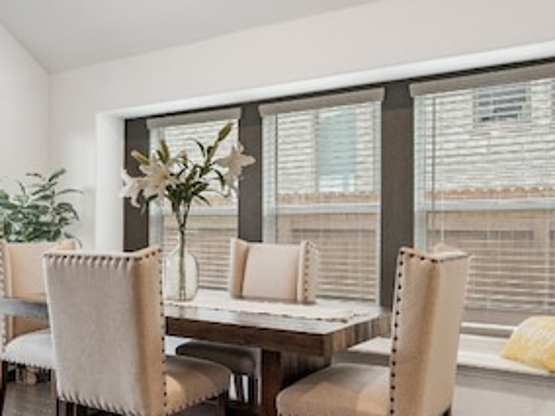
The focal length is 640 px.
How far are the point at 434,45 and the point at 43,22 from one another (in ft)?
9.62

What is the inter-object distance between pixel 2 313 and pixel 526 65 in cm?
314

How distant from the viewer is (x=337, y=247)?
4.26 metres

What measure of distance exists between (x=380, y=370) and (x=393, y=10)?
203 centimetres

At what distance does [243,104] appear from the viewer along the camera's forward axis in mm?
4669

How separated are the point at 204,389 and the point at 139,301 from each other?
1.91ft

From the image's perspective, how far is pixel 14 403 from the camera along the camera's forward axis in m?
3.95

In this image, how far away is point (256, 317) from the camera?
2.71 metres

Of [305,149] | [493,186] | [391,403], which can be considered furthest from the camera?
[305,149]

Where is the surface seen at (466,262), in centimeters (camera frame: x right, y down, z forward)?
(73, 22, 254)

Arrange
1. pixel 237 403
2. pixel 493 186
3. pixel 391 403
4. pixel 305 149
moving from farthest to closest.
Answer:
1. pixel 305 149
2. pixel 493 186
3. pixel 237 403
4. pixel 391 403

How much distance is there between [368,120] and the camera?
4134 millimetres

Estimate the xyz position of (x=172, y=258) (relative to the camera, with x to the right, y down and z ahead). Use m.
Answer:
(-0.54, 0.26, 3.25)

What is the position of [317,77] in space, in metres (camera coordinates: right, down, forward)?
(0.23, -0.79, 3.93)

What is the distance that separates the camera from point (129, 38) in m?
4.63

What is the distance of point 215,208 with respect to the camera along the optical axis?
4.87m

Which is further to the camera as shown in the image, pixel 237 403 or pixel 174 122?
pixel 174 122

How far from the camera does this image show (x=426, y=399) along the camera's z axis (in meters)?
2.32

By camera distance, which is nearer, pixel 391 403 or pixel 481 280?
pixel 391 403

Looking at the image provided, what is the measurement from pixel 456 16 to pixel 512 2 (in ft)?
0.93

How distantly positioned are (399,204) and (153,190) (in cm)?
168

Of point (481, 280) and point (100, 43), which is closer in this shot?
point (481, 280)

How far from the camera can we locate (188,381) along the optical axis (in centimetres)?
265
